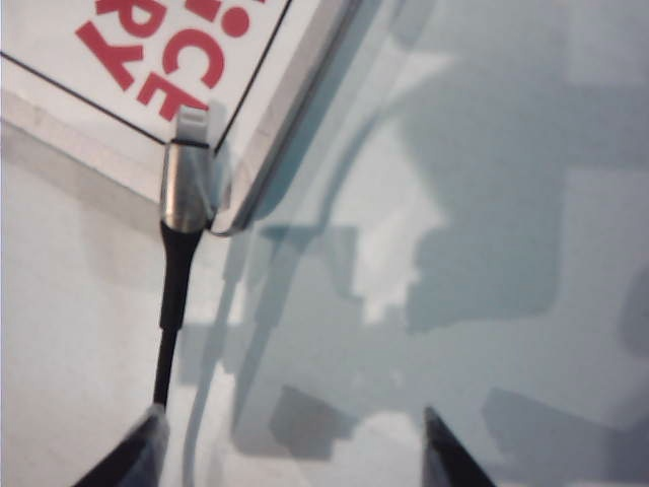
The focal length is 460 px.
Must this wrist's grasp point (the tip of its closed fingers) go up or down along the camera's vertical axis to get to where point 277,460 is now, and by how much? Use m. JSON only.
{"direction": "down", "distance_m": 0.024}

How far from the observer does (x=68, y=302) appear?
0.135 metres

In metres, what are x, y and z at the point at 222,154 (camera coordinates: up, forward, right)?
(0.021, 0.107, -0.026)

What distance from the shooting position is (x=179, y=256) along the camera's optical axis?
10.5 cm

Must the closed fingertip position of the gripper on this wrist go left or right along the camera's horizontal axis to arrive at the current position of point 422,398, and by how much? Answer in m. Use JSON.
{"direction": "right", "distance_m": 0.034}

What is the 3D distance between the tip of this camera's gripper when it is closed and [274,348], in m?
0.037

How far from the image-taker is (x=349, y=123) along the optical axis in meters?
0.123

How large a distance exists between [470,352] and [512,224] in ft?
0.117

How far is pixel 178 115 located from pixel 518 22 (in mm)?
86

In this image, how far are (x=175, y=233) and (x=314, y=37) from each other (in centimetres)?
5.4

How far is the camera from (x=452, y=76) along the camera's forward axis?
11.9 centimetres

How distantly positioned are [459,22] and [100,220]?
111 millimetres

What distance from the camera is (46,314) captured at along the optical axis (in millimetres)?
136

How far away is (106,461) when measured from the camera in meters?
0.081

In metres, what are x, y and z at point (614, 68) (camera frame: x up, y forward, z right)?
(0.044, 0.114, 0.069)

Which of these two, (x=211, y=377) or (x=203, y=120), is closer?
(x=203, y=120)

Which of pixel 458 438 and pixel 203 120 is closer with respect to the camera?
pixel 203 120

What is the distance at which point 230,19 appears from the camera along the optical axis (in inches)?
4.11

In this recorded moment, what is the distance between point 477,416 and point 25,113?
13.8 centimetres

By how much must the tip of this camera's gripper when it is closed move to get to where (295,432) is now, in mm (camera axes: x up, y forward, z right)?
(-15, 36, -1)

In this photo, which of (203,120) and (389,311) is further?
(389,311)

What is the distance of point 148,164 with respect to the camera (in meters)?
0.109

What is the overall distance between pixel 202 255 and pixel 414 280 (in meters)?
0.060

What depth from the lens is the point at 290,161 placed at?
125 millimetres

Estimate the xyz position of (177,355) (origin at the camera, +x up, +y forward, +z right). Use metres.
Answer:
(-0.032, 0.133, -0.045)
